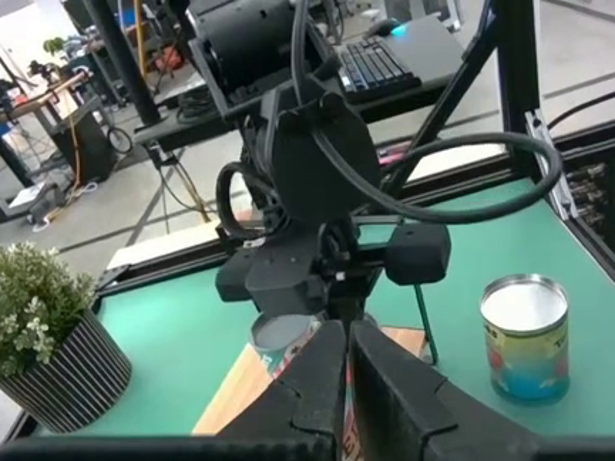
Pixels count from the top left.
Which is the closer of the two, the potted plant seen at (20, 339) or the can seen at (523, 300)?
the can
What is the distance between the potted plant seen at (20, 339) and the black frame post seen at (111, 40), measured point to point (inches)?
~31.3 in
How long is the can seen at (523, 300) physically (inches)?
~4.3 in
